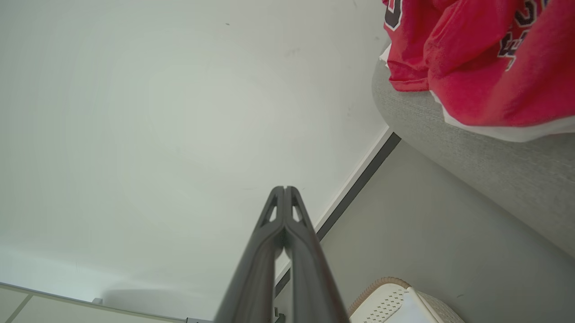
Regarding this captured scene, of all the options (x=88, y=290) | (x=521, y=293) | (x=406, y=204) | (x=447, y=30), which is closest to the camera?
(x=447, y=30)

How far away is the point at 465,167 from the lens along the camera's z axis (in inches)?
9.02

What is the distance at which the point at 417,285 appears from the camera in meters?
0.505

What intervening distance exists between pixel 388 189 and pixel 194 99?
0.636 metres

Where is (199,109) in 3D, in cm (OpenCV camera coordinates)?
(-23.6, -19.1, 58.7)

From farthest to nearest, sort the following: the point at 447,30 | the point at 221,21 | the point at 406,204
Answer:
1. the point at 406,204
2. the point at 221,21
3. the point at 447,30

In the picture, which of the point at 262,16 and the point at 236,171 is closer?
the point at 262,16

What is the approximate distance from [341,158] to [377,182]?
168mm

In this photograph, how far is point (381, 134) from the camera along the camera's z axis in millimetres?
679

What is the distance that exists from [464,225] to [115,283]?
1232 millimetres

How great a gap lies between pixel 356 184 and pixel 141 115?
2.243 feet

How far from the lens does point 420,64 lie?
0.736 ft

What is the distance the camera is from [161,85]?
1.801 ft

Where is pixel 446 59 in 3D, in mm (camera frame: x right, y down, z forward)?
(120, -90, 157)

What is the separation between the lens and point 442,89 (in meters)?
0.168

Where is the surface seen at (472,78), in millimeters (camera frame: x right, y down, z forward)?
(134, -73, 149)

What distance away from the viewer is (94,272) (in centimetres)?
84.1

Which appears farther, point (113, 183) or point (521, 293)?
point (113, 183)

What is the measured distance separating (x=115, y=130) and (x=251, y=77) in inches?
15.98

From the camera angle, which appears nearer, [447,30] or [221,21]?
[447,30]

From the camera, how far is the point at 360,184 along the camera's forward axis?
755mm

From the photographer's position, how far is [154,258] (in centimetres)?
83.7

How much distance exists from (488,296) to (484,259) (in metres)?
0.068
